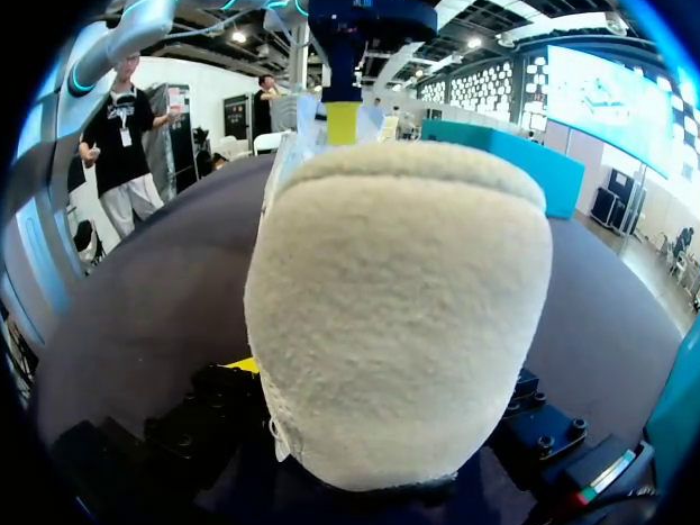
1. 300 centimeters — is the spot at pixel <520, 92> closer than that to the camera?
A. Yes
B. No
B
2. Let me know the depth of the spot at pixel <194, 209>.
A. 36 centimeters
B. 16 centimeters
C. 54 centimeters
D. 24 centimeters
A
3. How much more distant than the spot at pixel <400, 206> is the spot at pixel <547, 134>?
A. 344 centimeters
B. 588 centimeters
A
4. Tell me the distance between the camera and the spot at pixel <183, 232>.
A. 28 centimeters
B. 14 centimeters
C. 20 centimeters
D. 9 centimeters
A
